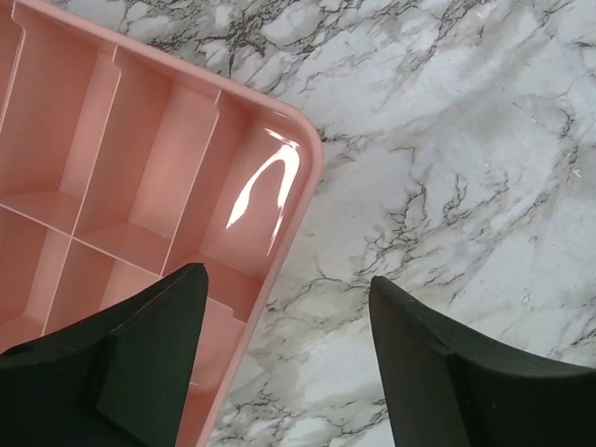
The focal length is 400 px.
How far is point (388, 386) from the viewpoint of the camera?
120 mm

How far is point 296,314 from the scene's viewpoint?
0.991 ft

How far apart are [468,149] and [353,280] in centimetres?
12.1

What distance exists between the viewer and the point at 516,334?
28.8 centimetres

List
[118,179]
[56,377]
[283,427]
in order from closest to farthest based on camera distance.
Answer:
[56,377] < [118,179] < [283,427]

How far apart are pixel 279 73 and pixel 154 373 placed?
22.8 centimetres

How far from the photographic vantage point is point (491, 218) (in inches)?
10.93

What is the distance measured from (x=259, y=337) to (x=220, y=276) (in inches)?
2.63

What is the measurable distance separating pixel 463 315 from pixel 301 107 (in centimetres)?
19.0

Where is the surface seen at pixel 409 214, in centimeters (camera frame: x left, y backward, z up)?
(-7.9, -28.3, 0.6)

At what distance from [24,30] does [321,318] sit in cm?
25.8

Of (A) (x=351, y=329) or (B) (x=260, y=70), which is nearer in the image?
(B) (x=260, y=70)

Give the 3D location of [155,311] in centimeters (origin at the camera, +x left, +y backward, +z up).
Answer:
(3.7, -10.2, -2.3)

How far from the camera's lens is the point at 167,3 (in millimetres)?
278

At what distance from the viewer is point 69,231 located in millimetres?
240

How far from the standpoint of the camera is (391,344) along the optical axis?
4.61 inches

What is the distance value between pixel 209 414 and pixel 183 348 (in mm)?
127

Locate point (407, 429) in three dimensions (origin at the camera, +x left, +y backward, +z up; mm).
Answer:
(-28, -101, -53)

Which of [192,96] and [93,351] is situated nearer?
[93,351]

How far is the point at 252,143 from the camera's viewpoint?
0.283 metres

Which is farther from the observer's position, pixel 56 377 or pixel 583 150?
pixel 583 150

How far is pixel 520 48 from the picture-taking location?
260 mm

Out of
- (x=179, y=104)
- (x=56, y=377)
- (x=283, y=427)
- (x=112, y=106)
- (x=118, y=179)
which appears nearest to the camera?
(x=56, y=377)
